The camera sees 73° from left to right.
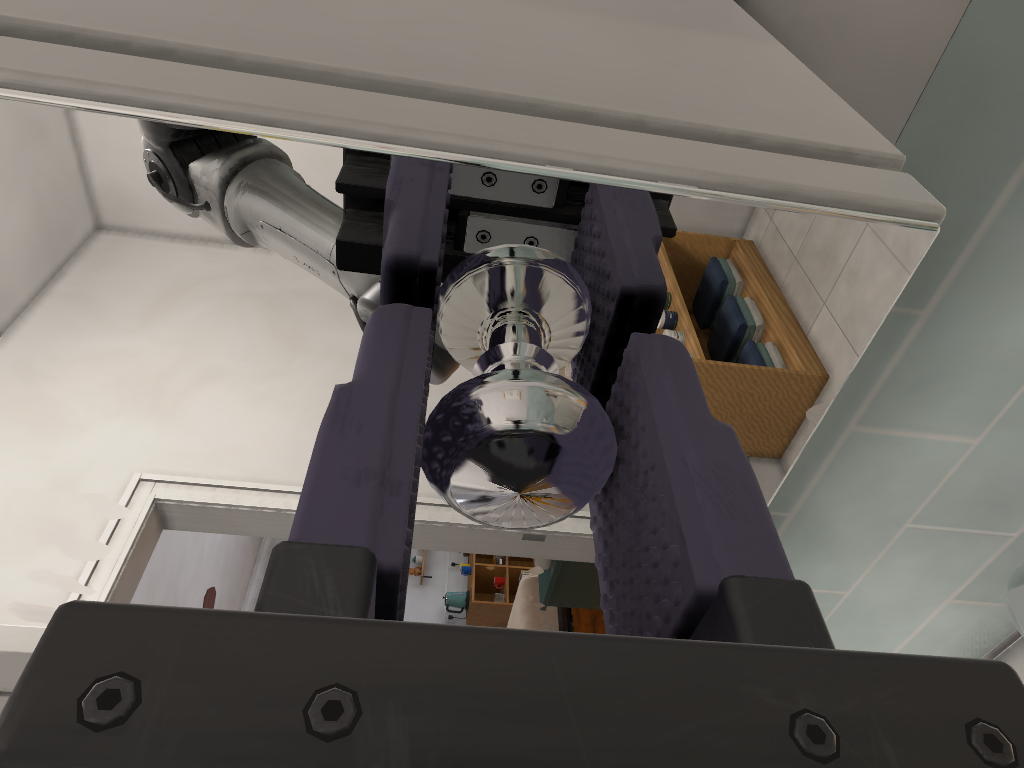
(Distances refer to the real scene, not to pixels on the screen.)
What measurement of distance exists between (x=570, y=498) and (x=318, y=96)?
78 mm

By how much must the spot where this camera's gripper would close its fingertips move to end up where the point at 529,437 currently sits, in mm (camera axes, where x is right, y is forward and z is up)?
(2, -23, -6)

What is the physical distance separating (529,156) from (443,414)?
1.72 inches

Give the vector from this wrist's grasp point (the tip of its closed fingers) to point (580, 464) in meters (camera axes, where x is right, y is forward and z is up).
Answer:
(0.010, -0.019, -0.010)

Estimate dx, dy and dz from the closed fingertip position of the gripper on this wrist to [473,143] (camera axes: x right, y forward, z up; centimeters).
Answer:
(-0.7, -2.2, 4.1)

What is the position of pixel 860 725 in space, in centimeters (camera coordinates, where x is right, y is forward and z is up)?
(3.3, 6.4, -3.2)

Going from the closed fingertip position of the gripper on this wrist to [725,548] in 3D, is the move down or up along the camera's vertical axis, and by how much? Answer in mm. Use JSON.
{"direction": "down", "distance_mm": 18}

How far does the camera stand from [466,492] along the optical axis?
0.380 ft

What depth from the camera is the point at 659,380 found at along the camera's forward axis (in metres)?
0.111

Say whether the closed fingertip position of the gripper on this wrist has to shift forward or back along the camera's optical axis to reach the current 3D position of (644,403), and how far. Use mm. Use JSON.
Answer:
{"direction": "back", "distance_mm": 22}

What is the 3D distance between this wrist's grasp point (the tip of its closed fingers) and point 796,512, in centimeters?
33.6

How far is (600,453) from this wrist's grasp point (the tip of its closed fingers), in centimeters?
2.4

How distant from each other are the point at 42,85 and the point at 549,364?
0.093 metres

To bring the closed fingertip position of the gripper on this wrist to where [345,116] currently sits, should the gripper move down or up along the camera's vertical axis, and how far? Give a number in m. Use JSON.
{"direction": "up", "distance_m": 0.045}

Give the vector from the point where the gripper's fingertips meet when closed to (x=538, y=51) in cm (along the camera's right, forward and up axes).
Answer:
(0.5, 1.6, 7.4)

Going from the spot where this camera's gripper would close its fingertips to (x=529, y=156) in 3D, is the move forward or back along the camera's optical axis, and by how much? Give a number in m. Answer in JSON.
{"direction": "back", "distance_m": 0.021}

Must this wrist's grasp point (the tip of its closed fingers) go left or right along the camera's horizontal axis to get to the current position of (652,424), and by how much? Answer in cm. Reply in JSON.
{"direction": "right", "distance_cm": 2.0}

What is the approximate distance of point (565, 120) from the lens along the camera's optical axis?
0.127 meters

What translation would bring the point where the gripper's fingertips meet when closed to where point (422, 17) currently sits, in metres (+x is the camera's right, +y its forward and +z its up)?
(-0.021, 0.022, 0.084)

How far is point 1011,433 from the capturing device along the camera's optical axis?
371mm
